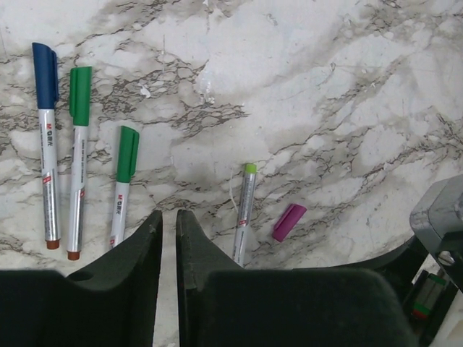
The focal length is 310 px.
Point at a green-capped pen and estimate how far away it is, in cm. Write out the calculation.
Pixel: (79, 72)
Endpoints: (72, 259), (81, 67)
Apparent size = sqrt((81 - 72)^2 + (259 - 67)^2) = 192 px
Physical size ≈ 13.8 cm
Distance = focal length * physical size / apparent size = 310 * 13.8 / 192 = 22.3 cm
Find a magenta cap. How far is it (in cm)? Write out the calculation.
Pixel: (292, 215)
Endpoints: (273, 238), (299, 205)
Apparent size = sqrt((299 - 273)^2 + (238 - 205)^2) = 42 px
Physical size ≈ 4.0 cm
Distance = focal length * physical size / apparent size = 310 * 4.0 / 42 = 29.5 cm
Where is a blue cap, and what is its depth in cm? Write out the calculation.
Pixel: (45, 57)
Endpoints: (43, 44), (49, 108)
Apparent size = sqrt((49 - 43)^2 + (108 - 44)^2) = 64 px
Physical size ≈ 4.1 cm
Distance = focal length * physical size / apparent size = 310 * 4.1 / 64 = 19.9 cm
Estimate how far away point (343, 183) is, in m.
0.33
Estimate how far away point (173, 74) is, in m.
0.24
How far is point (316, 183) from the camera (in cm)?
31.5
